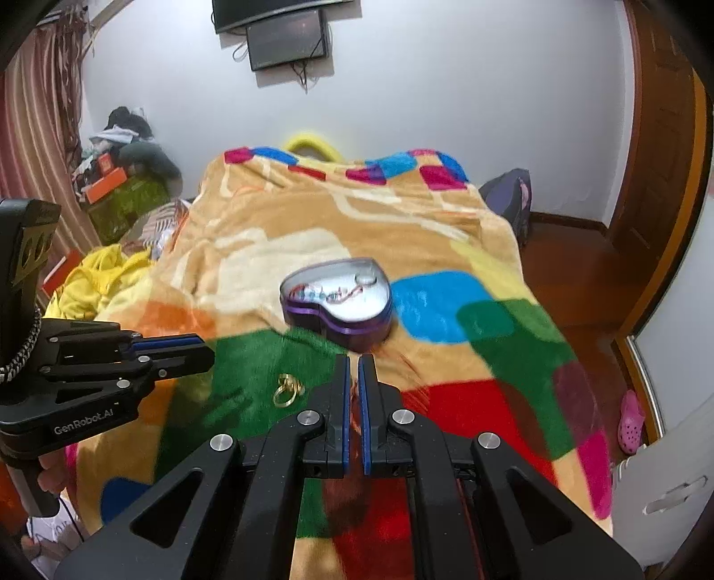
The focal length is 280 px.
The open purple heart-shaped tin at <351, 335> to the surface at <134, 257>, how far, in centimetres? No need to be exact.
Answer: 70 centimetres.
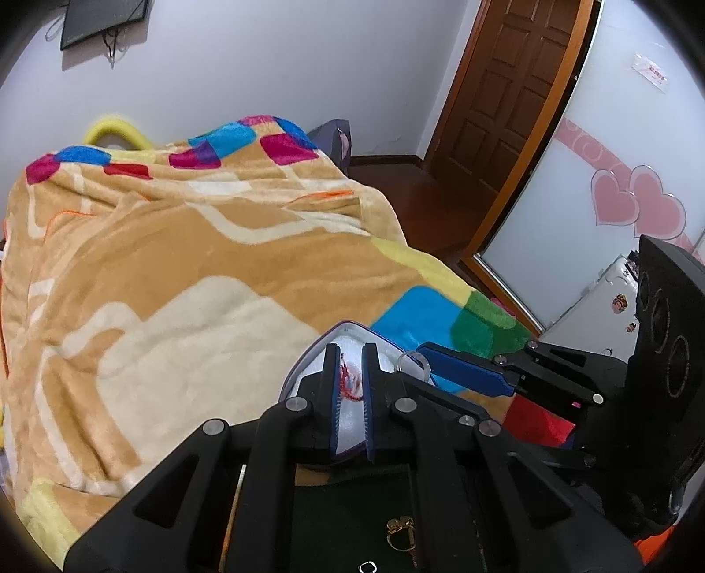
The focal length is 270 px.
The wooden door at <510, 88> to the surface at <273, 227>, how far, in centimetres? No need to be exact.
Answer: 179 centimetres.
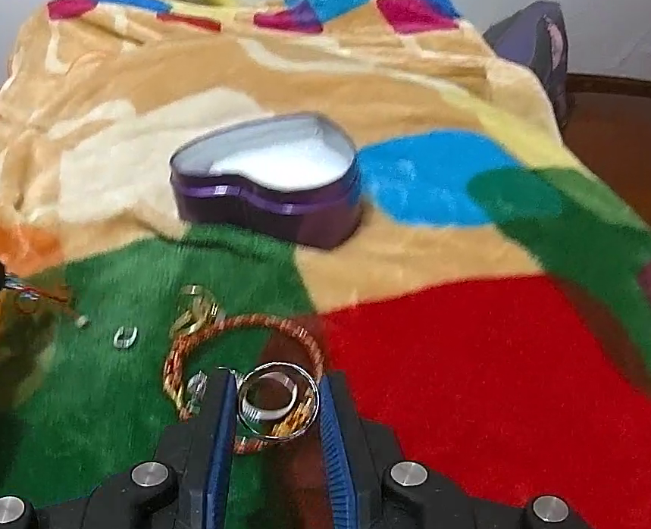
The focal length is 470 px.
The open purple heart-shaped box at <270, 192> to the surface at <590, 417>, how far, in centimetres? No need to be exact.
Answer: 16 centimetres.
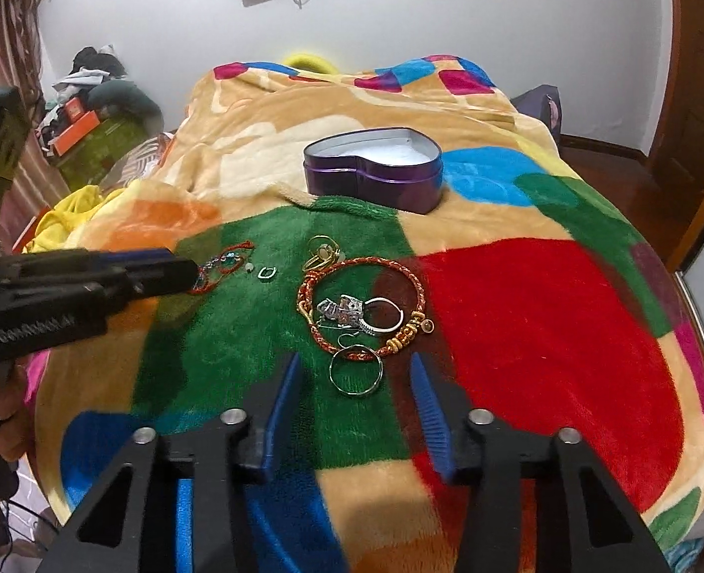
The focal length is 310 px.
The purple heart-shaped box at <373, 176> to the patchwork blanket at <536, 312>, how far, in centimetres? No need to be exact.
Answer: 12 centimetres.
